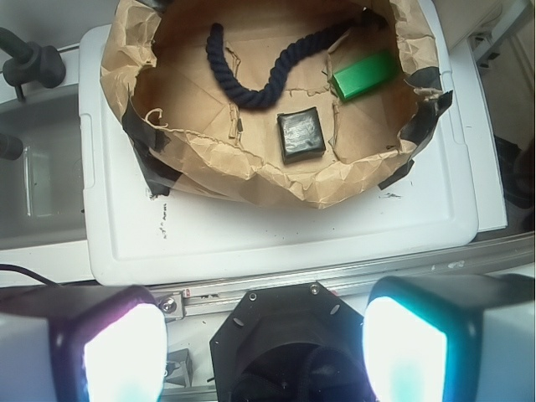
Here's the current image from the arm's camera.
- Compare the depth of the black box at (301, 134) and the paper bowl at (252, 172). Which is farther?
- Looks like the black box.
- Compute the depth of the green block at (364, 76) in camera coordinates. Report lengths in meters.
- It's about 0.271 m away.
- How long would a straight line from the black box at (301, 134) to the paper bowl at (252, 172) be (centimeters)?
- 12.1 cm or so.
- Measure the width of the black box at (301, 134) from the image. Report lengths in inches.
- Close to 1.6 in.
